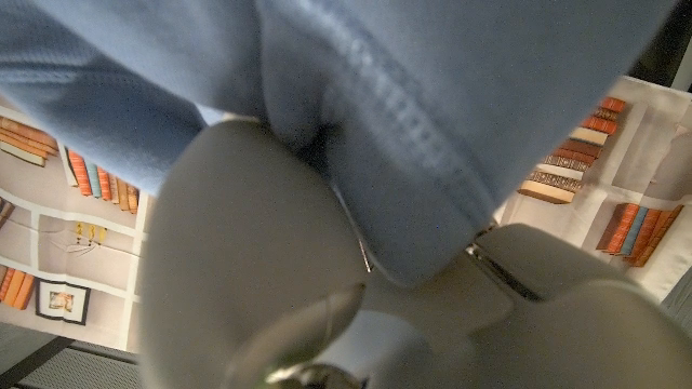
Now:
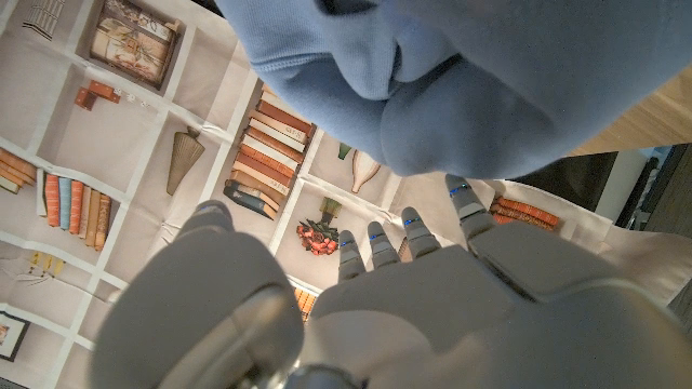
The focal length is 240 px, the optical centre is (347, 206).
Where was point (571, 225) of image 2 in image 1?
[640, 108]
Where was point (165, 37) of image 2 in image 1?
out of view
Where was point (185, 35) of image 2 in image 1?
out of view
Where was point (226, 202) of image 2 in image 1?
hidden
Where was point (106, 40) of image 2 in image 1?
out of view
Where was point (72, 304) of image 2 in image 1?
[123, 267]
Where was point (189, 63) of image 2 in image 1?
out of view
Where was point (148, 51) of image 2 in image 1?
out of view
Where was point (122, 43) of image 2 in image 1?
out of view
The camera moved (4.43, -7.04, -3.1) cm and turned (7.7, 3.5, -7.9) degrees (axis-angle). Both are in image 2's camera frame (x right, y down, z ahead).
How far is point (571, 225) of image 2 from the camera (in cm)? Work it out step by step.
Match in image 1: (640, 108)
Lens distortion: small, but non-square pixels can throw off triangulation
Depth ≈ 54.6 cm
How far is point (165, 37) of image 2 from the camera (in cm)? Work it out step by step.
Match in image 1: out of view, so can't triangulate
Depth ≈ 47.5 cm
